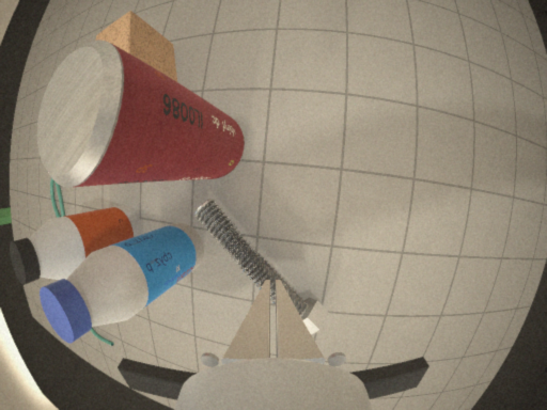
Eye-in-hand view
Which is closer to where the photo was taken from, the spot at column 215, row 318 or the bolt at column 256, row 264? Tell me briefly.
That's the bolt at column 256, row 264.
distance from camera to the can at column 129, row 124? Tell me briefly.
I'd say 0.061 m.
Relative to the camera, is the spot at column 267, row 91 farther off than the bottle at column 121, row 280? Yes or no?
Yes
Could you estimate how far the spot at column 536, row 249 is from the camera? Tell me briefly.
Depth: 0.140 m.
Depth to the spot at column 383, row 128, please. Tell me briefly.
Roughly 0.161 m.
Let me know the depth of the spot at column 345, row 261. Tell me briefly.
It's 0.178 m away.
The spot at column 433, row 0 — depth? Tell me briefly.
The depth is 0.133 m.
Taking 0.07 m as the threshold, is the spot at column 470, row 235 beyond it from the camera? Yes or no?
Yes
